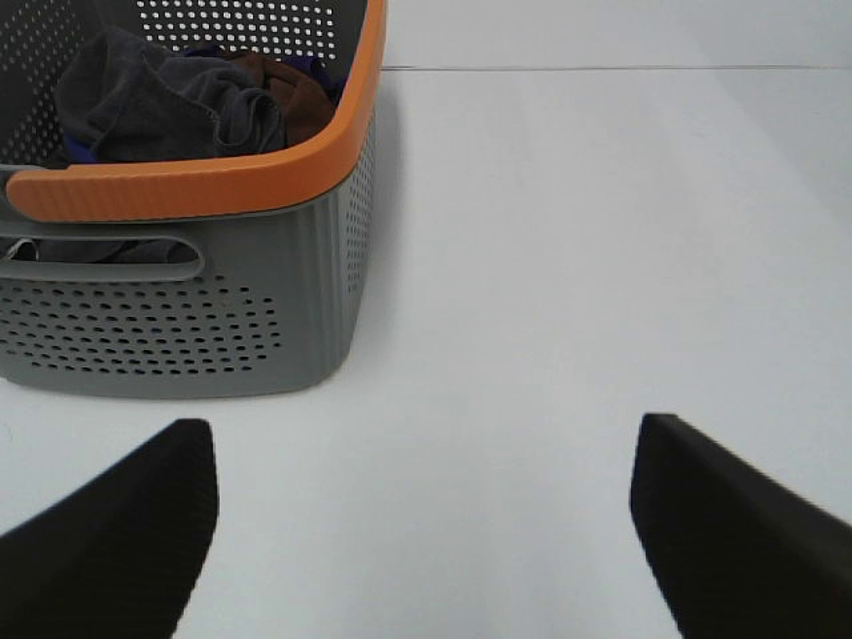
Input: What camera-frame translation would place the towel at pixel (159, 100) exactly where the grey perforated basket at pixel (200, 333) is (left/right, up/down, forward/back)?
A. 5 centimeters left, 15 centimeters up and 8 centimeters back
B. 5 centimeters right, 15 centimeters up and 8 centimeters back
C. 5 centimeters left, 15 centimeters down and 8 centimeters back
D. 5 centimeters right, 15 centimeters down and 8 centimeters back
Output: D
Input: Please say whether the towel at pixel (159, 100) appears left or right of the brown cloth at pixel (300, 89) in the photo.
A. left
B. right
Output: A
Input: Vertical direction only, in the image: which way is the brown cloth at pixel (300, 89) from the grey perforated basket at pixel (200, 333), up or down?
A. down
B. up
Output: B
